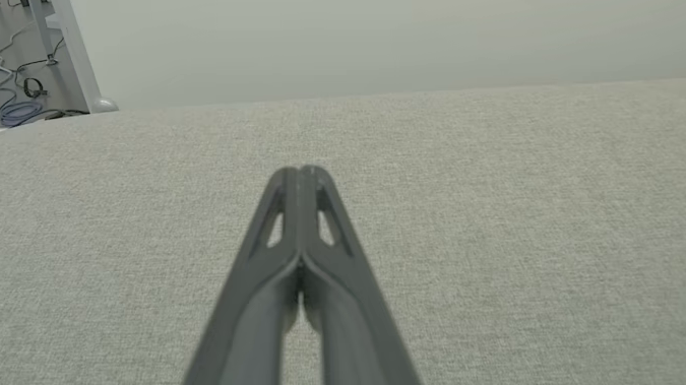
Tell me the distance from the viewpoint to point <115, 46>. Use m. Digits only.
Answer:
0.690
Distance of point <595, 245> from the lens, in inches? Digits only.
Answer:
11.9
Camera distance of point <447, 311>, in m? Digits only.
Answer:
0.268
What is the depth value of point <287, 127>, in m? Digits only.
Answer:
0.424
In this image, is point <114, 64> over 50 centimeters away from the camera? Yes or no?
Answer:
yes
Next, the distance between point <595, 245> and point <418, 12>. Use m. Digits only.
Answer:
0.440
